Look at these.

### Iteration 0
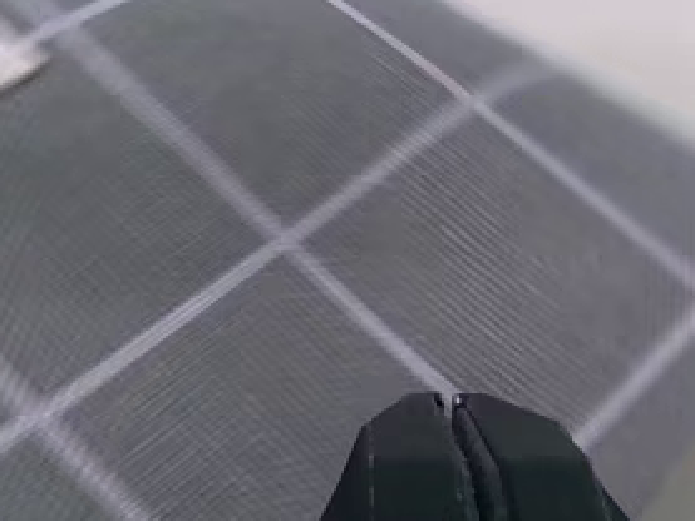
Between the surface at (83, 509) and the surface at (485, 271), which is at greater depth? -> Looking at the surface at (83, 509) and the surface at (485, 271), the one further back is the surface at (485, 271).
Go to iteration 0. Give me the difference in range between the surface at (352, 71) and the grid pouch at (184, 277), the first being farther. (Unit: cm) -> The depth gap between the grid pouch at (184, 277) and the farther surface at (352, 71) is 2.5 centimeters.

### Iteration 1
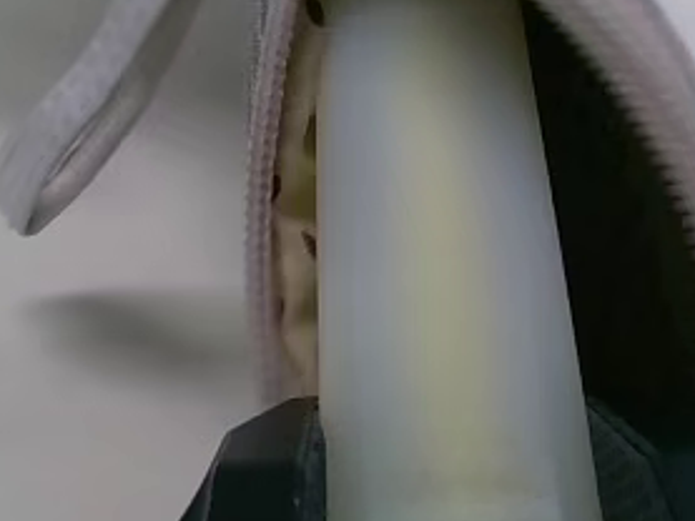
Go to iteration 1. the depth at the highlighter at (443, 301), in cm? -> The picture puts the highlighter at (443, 301) at a depth of 9.0 centimeters.

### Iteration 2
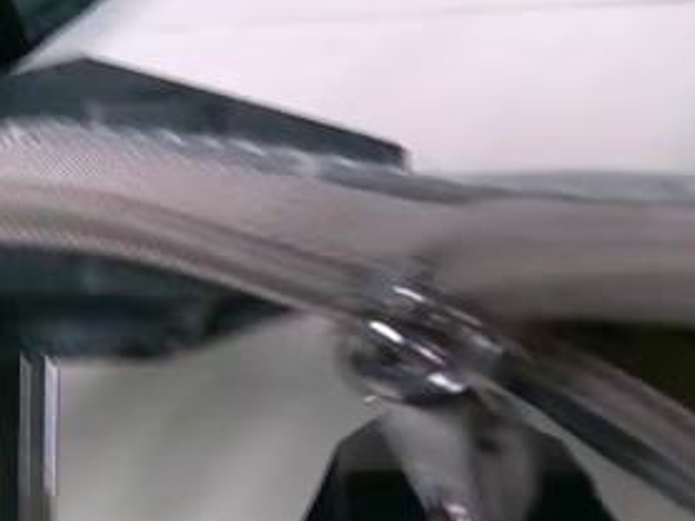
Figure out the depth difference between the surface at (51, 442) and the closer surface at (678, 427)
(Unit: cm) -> Relative to the camera, the surface at (51, 442) is deeper than the surface at (678, 427) by 7.9 centimeters.
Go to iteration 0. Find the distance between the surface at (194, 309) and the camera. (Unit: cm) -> The estimated depth of the surface at (194, 309) from the camera is 11.3 centimeters.
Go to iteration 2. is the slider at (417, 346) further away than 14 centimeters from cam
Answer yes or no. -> no
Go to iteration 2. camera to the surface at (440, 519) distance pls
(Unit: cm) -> The picture puts the surface at (440, 519) at a depth of 6.6 centimeters.
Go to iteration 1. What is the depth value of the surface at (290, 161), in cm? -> The camera sees the surface at (290, 161) at a depth of 10.9 centimeters.
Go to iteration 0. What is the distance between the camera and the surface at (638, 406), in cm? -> The range from the camera to the surface at (638, 406) is 12.1 centimeters.
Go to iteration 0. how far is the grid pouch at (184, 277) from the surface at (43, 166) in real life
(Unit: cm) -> The distance of the surface at (43, 166) from the grid pouch at (184, 277) is about 2.2 centimeters.
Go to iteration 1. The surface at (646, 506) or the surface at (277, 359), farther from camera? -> Of the surface at (646, 506) and the surface at (277, 359), the one with the larger depth is the surface at (277, 359).
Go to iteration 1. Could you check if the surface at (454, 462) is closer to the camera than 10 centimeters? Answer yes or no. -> yes
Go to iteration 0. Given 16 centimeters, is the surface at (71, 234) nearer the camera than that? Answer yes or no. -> yes
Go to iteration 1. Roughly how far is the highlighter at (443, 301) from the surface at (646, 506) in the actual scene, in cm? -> The Euclidean distance from the highlighter at (443, 301) to the surface at (646, 506) measures 2.6 centimeters.
